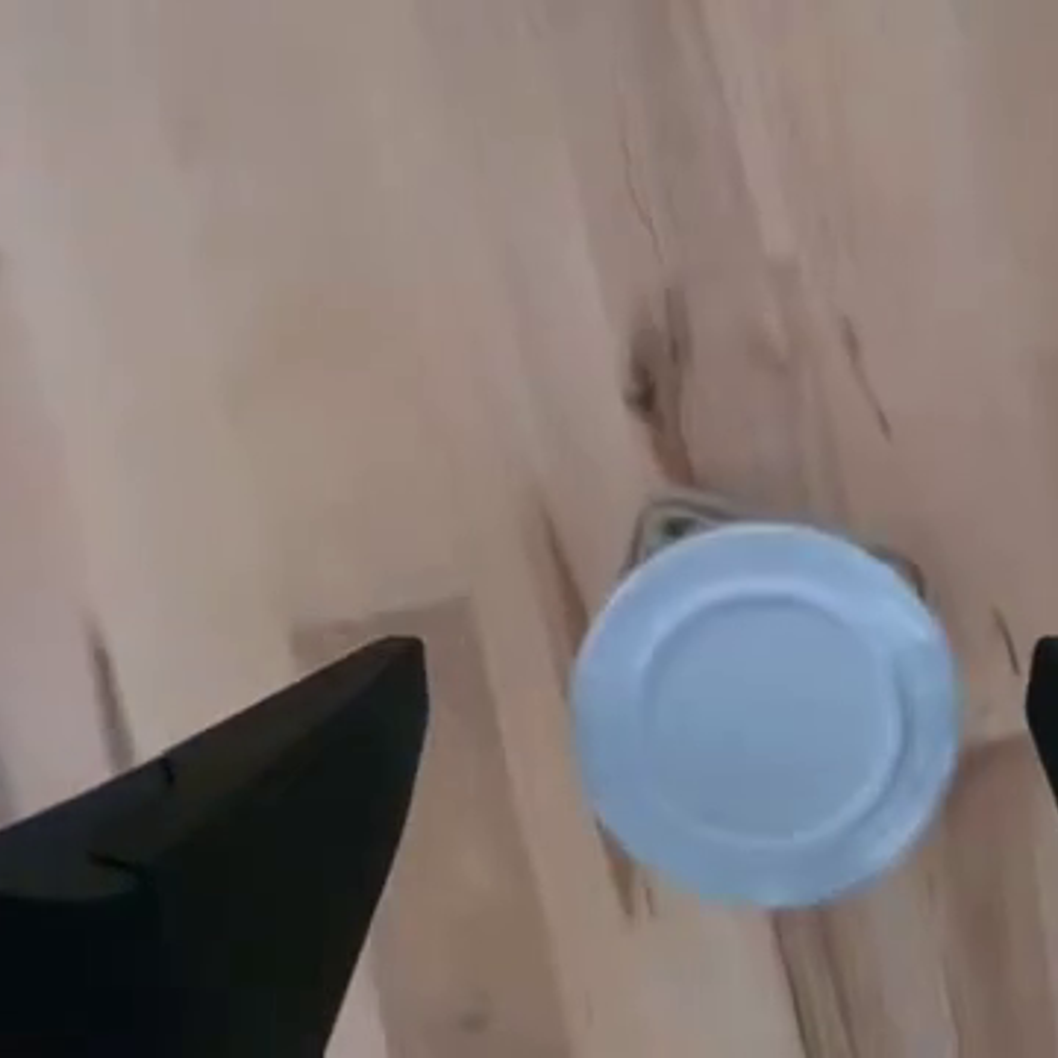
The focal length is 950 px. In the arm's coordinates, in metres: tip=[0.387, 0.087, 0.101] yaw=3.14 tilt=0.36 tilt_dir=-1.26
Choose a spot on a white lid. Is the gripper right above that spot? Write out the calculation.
White lid: pixel (762, 706)
Where the gripper would land: (741, 685)
Offset right in the picture ≈ 0.003 m
Offset up in the picture ≈ -0.001 m
Picture right, in the arm's axes = (cos(yaw), sin(yaw)) = (cos(3.14), sin(3.14)) = (-1.000, 0.002)
Picture up, in the arm's axes = (-sin(yaw), cos(yaw)) = (-0.002, -1.000)
Move = offset right × picture right + offset up × picture up = 0.003 × (-1.000, 0.002) + (-0.001) × (-0.002, -1.000) = (-0.003, 0.001) m
New position = tip + move = (0.387, 0.087) + (-0.003, 0.001) = (0.384, 0.088) m
Length of the move = √((-0.003)² + 0.001²) = 0.003 m
Lined up (within 0.02 m)? 0.003 < 0.02, so yes
